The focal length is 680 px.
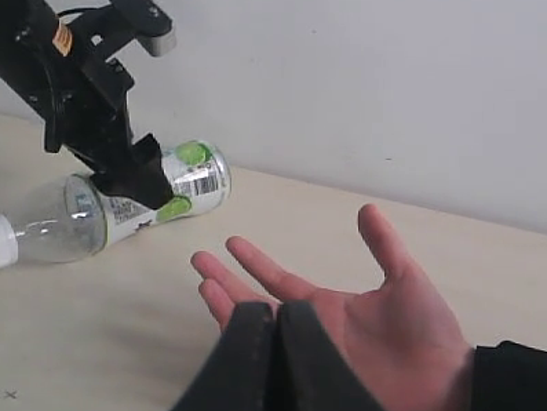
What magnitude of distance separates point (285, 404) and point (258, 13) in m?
0.64

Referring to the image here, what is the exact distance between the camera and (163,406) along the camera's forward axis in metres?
0.46

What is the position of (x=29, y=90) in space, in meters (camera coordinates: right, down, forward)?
(-0.160, -0.075, 0.442)

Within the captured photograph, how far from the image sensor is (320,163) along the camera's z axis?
2.495ft

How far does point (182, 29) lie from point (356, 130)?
0.22m

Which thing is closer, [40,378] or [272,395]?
[272,395]

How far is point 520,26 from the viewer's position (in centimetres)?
61.8

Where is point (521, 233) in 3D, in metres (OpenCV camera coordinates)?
(0.251, 0.028, 0.695)

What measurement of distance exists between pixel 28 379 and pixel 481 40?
1.581ft

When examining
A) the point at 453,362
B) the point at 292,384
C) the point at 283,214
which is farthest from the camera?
the point at 283,214

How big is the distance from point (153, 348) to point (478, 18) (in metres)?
0.41

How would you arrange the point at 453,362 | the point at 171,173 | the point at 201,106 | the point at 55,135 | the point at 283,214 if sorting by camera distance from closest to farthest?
the point at 453,362, the point at 55,135, the point at 171,173, the point at 283,214, the point at 201,106

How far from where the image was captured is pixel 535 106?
0.65 metres

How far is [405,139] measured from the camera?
2.338 ft

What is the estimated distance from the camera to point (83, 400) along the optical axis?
1.492 feet

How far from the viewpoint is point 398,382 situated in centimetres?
34.5

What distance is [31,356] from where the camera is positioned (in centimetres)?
48.7

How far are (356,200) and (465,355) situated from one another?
39.7 centimetres

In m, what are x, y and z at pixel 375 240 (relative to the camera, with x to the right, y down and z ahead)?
(0.057, 0.020, 0.382)

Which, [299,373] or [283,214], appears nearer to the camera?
[299,373]

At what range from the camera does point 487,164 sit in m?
0.70

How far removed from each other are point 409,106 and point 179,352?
0.35m

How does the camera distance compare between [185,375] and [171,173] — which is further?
[171,173]
